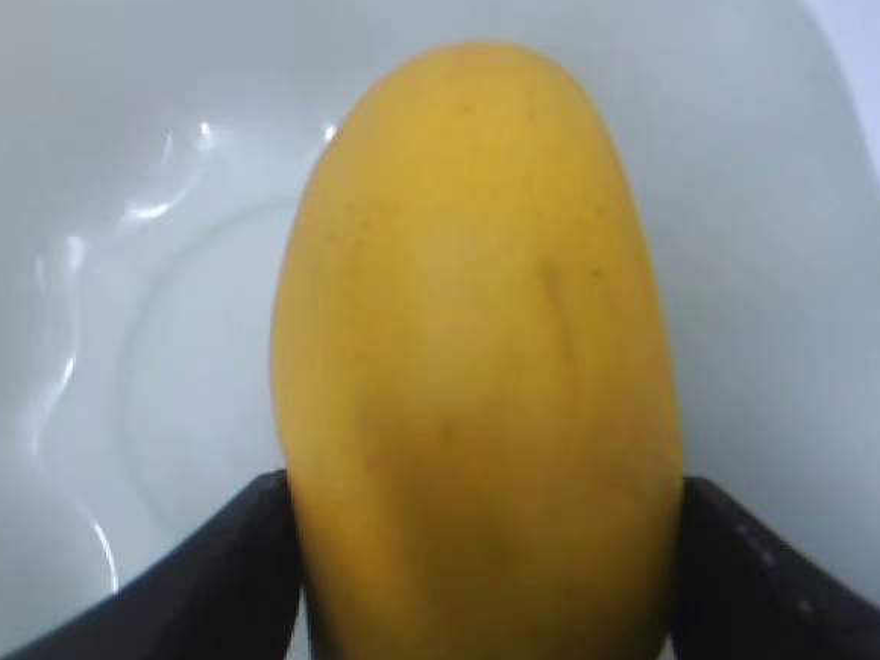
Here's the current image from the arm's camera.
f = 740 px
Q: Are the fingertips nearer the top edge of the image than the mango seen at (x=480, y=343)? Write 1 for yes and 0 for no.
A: 0
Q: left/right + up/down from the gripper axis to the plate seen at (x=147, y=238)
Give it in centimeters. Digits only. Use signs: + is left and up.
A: [+7.6, +3.0]
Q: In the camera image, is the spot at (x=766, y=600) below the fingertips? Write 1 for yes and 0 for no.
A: 1
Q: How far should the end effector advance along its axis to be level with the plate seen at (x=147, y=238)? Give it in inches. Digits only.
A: 2.7
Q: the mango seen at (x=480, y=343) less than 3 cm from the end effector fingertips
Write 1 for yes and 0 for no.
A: 0
